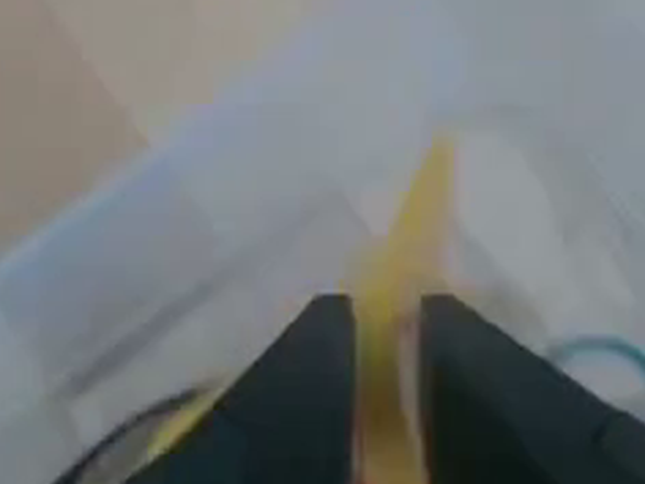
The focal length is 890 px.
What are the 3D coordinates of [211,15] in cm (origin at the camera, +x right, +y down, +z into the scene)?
(-2.4, -4.9, 19.0)

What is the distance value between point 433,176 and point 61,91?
8.3 cm

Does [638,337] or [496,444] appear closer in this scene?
[496,444]

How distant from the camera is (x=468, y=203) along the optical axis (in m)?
0.178

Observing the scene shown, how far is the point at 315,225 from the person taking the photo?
18.1 cm

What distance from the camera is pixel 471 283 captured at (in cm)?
17.7

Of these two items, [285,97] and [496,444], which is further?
[285,97]

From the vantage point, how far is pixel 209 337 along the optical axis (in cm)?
18.3

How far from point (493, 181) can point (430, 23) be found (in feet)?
0.117

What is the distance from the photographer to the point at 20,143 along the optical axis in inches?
7.63

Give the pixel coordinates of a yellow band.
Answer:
(400, 269)

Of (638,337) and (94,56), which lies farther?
(94,56)

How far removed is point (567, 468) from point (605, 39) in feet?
0.432

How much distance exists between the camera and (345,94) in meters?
0.184

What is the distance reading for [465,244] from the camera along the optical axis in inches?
6.98

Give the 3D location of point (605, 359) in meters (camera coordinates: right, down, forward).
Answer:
(0.053, 0.022, 0.172)

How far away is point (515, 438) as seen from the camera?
2.83 inches

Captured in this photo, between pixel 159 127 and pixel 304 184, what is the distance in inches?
1.35
